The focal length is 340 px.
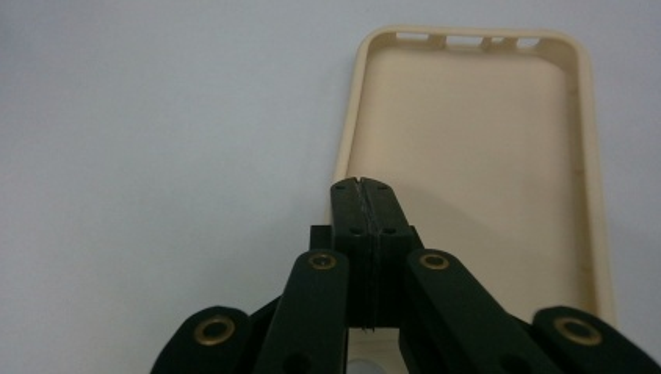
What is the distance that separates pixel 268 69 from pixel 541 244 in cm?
12.2

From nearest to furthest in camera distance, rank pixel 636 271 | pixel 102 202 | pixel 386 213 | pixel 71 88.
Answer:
pixel 386 213
pixel 636 271
pixel 102 202
pixel 71 88

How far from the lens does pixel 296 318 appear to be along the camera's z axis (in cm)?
5.3

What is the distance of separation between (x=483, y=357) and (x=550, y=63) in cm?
13.2

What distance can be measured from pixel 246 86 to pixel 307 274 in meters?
0.103

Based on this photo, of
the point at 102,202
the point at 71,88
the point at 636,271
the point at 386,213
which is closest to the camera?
the point at 386,213

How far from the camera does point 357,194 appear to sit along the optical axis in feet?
0.292

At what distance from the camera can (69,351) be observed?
109mm

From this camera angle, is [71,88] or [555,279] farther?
[71,88]

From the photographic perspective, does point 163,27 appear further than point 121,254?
Yes

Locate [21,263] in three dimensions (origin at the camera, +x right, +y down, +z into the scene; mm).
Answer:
(-112, 28, 122)

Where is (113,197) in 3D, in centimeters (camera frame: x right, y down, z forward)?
(-8.3, 0.4, 12.8)

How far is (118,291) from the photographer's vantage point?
11.5 cm

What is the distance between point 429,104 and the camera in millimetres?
131

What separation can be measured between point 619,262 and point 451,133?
65 millimetres

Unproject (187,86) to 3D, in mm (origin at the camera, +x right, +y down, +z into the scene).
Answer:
(-62, -43, 145)

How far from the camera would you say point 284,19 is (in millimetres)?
155

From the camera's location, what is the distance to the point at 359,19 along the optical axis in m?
0.151

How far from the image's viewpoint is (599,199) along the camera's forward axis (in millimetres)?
111

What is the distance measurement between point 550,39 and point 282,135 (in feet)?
0.376

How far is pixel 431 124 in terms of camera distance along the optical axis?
128 mm

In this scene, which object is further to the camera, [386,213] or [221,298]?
[221,298]

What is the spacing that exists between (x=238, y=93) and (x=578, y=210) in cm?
13.2
